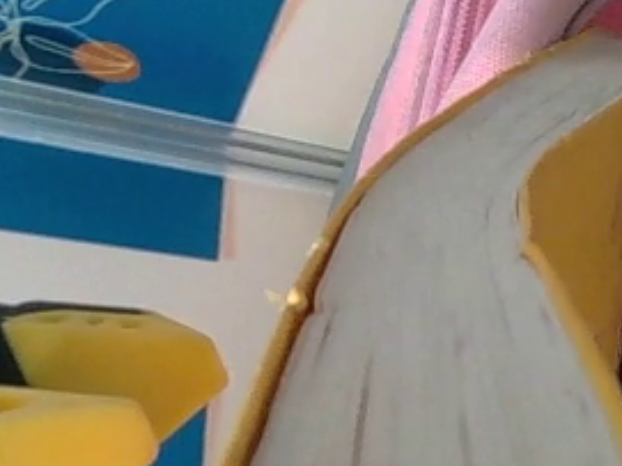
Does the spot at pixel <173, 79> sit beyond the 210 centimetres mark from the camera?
No
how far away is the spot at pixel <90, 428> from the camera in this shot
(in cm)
19.2 centimetres
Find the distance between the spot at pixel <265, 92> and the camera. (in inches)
36.2 inches
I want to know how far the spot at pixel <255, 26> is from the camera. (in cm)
83.2 centimetres
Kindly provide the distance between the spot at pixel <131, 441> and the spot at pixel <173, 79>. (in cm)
74.8 centimetres
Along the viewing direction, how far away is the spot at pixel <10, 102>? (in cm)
93.8 centimetres
